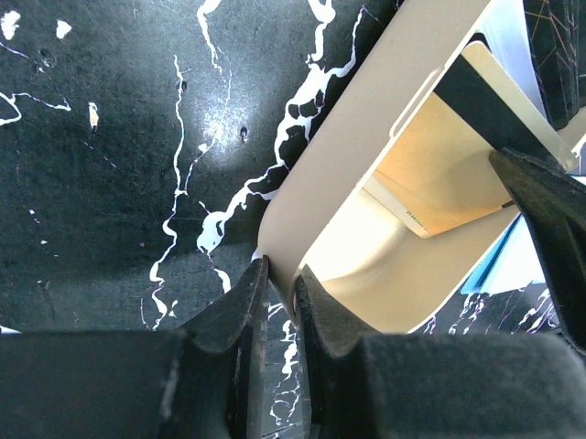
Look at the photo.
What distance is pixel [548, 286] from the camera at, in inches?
In this image, the depth of pixel [548, 286] is roughly 5.4 inches.
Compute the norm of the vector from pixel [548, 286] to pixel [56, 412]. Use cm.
The actual distance between pixel [548, 286] and pixel [56, 412] is close to 16.3 centimetres.
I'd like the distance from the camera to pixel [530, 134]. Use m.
From the viewpoint of this photo, pixel [530, 134] is 0.132 metres away.
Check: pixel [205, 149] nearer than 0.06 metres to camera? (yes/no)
No
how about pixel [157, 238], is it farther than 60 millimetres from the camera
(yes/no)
Yes
